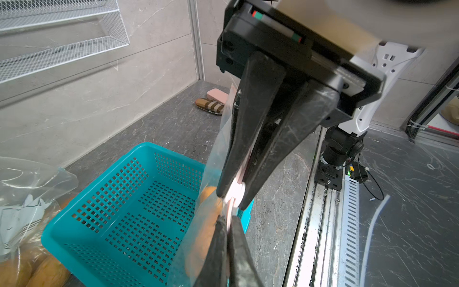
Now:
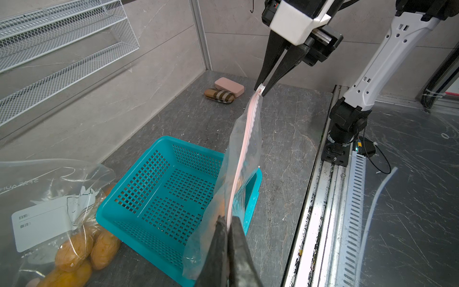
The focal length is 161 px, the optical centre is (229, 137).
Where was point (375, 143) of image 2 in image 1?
[367, 169]
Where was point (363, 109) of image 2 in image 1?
[358, 135]
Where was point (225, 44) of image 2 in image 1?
hidden
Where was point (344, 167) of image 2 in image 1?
[338, 191]
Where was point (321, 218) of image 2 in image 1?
[316, 248]
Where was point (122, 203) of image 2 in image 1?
[82, 219]
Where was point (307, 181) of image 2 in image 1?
[300, 204]
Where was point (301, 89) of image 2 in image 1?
hidden
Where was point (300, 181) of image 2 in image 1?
[293, 204]
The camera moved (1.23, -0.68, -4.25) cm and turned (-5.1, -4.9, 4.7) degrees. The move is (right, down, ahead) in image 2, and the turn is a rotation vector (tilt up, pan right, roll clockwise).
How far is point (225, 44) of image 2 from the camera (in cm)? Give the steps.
Match in image 1: hidden, so can't triangulate
Depth ~ 89.7 cm
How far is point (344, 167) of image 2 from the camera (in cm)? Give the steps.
Match in image 1: (338, 191)
Lens distortion: small
Without the rotation = (338, 191) rotated by (5.1, 4.9, -4.7) degrees = (360, 169)
Shift in x = 360 - 344 = 16 px
Pixels from centre = 360 - 229 = 131 px
Depth = (focal length * move right - pixels from centre * move ahead) / shift = (161 * 1.23 - 131 * (-4.25)) / 16 = (198.03 - (-556.75)) / 16 = 754.78 / 16 = 47.2 cm
